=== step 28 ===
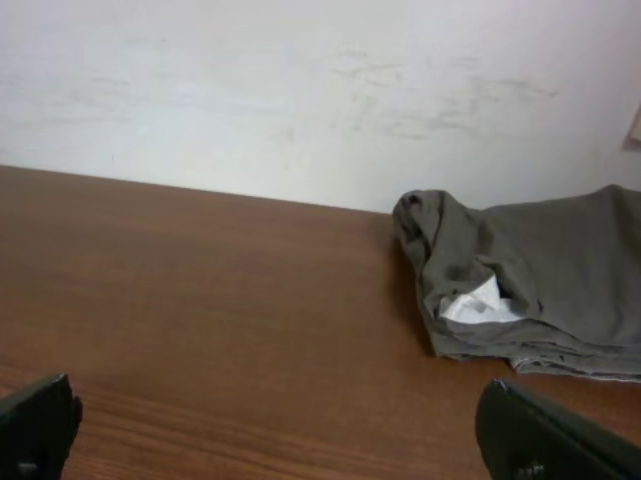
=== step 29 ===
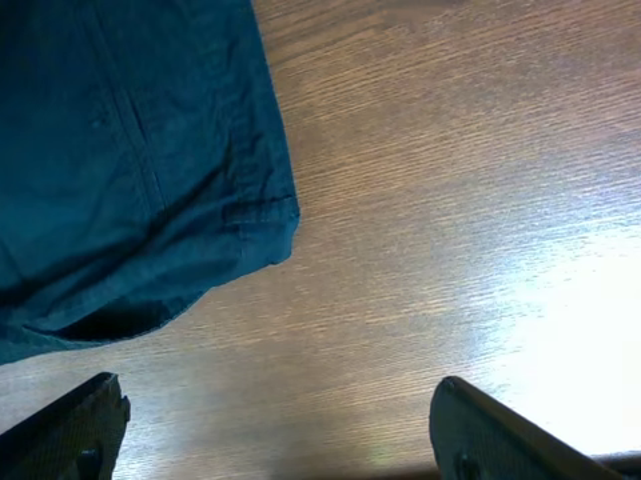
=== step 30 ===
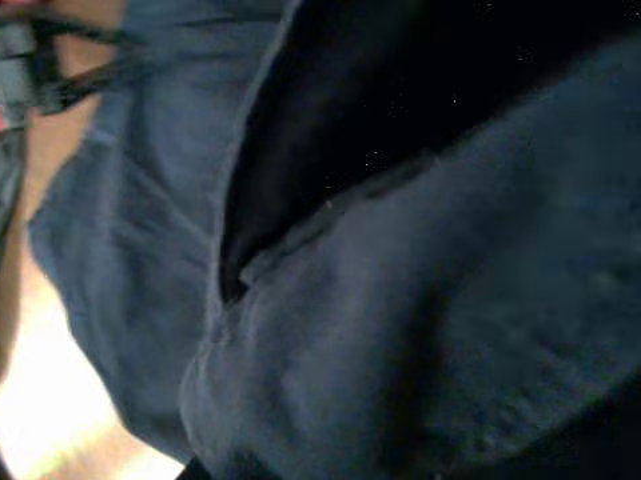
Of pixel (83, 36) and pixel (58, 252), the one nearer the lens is pixel (83, 36).
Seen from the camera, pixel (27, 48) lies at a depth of 10.1 inches.
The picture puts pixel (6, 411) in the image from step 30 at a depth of 18.0 inches.
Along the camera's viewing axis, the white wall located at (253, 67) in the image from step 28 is 21.7 inches out.
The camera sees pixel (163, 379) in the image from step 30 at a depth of 11.8 inches.
